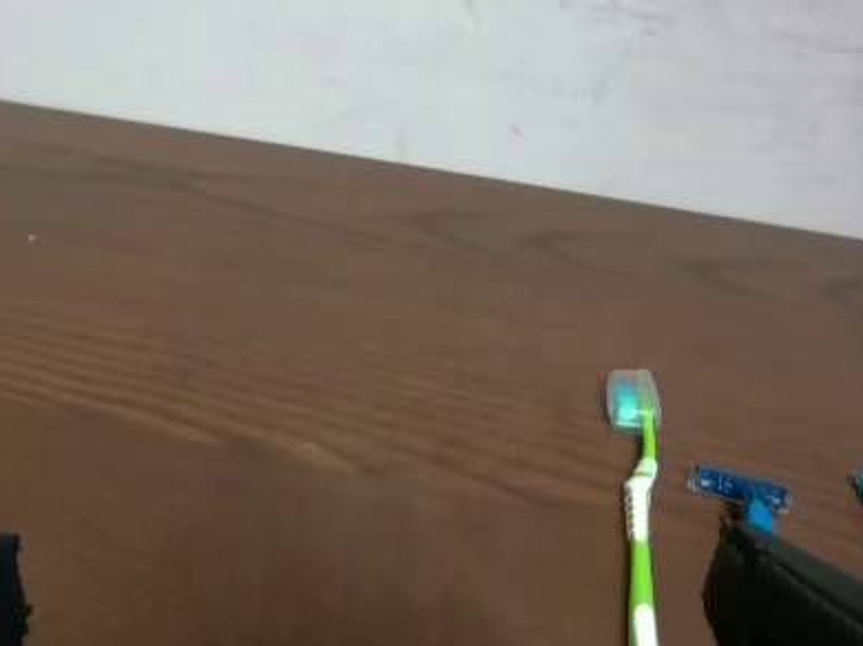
The off-center distance of the toothbrush at (x=636, y=405) from the gripper centerline is 6 in to the right.
The forward distance from the fingertips along the approach axis to the toothbrush at (x=636, y=405) is 9 in.
